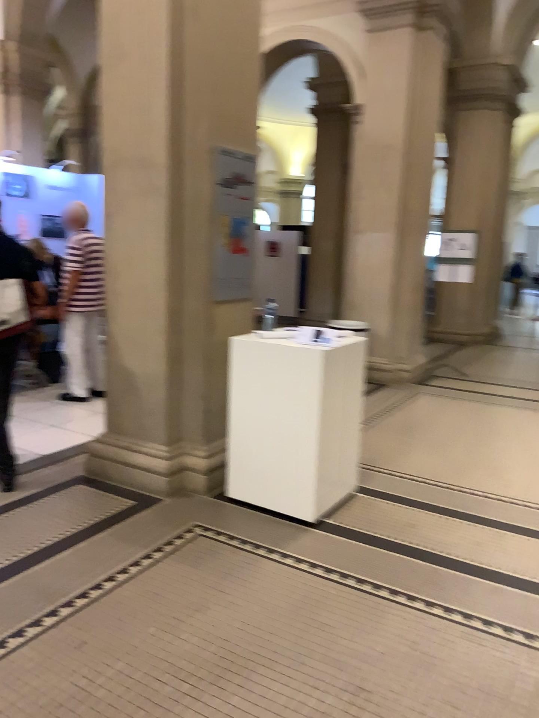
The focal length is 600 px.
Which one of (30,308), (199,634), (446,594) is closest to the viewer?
(199,634)

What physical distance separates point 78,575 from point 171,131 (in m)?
2.40

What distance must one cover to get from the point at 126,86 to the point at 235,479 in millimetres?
2386

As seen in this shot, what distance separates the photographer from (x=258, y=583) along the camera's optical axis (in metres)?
2.72

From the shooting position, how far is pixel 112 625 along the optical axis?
238cm

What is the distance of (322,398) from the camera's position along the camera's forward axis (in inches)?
125

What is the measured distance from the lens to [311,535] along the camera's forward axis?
3199mm

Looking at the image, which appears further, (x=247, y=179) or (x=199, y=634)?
(x=247, y=179)

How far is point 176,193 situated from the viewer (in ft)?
11.4

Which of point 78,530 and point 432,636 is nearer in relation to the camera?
point 432,636

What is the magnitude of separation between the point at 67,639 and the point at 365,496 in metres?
1.99

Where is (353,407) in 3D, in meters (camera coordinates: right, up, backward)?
(0.48, -0.29, -3.49)

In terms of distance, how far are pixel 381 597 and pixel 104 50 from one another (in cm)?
335

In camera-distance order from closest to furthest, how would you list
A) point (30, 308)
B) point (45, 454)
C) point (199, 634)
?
1. point (199, 634)
2. point (30, 308)
3. point (45, 454)

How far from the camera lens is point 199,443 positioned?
3717mm

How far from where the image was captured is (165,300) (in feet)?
11.6

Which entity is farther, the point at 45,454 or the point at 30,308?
the point at 45,454

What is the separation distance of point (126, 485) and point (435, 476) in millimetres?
2056

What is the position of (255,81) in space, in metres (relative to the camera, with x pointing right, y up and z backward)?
(-0.10, 1.73, -3.75)

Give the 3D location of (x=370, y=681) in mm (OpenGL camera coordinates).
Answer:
(354, -1150, -2117)

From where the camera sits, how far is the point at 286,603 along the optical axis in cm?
257

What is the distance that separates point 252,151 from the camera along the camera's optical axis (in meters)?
3.75

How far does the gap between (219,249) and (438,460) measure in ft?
7.31
